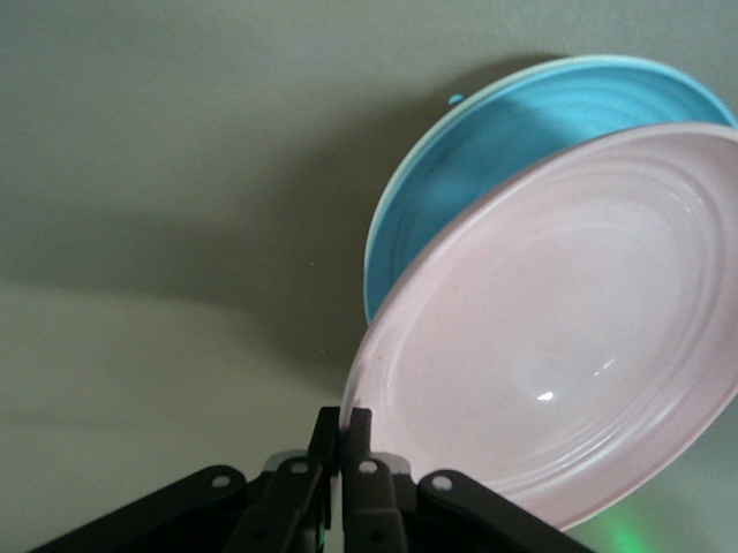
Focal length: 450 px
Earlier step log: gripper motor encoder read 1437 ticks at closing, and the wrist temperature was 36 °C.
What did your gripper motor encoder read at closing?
1437 ticks
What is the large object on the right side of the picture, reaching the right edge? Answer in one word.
Plate
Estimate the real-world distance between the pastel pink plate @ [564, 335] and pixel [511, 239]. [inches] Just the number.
2.5
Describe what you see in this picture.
A black gripper is at the rim of a pale pink plate, which overlaps a blue plate on a plain greyish surface.
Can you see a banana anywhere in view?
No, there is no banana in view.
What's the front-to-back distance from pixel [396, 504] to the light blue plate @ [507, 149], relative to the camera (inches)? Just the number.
4.2
